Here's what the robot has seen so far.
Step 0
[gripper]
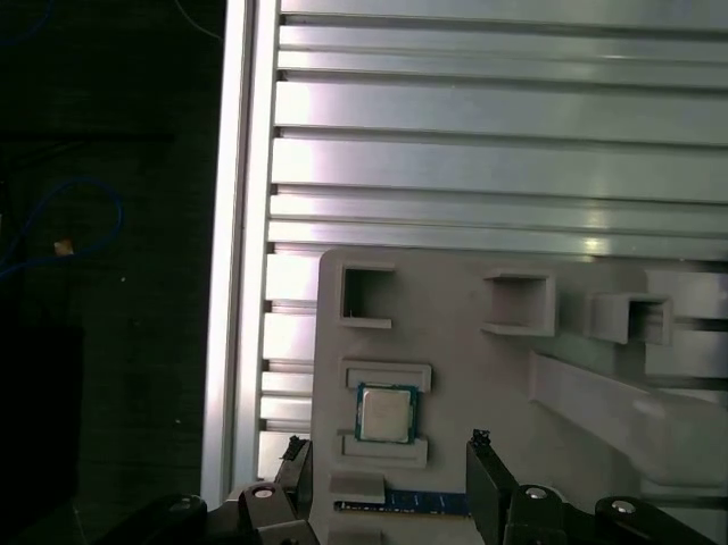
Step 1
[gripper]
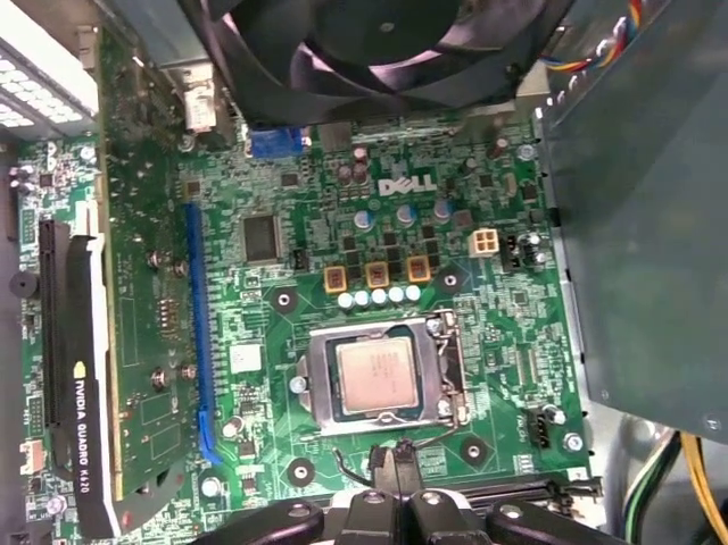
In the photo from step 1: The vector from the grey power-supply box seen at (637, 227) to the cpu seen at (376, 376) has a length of 11.5 centimetres.
